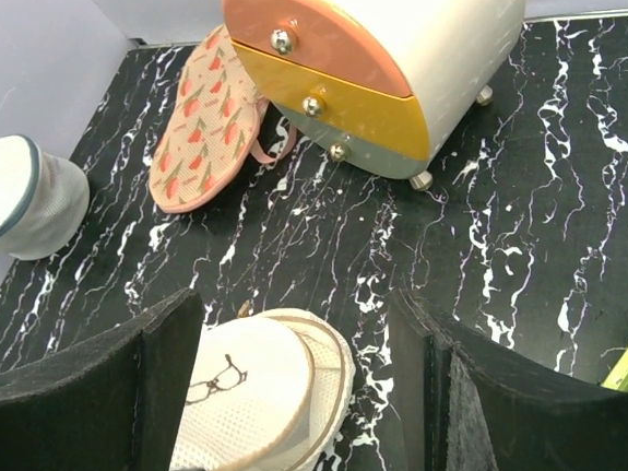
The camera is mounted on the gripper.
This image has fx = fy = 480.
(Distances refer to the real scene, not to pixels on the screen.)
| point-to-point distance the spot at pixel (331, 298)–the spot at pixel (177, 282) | 21 centimeters |
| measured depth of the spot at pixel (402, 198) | 53 centimeters |
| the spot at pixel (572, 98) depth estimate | 50 centimeters |
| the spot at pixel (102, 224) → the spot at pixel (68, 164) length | 11 centimeters |
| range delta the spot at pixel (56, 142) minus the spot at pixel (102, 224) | 11 centimeters |
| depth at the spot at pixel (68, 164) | 71 centimeters |
